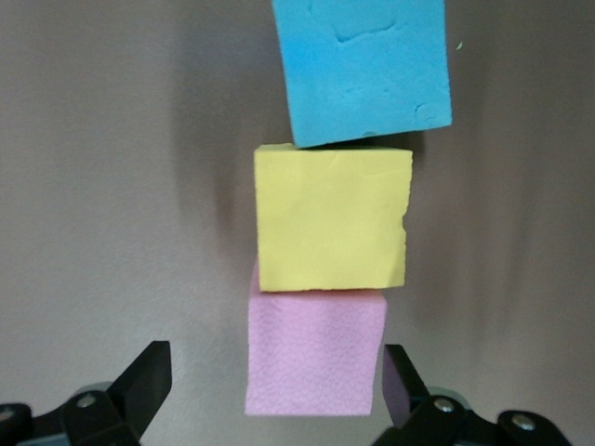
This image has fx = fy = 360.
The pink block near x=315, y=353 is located 0.018 metres from the end effector's fingertips.
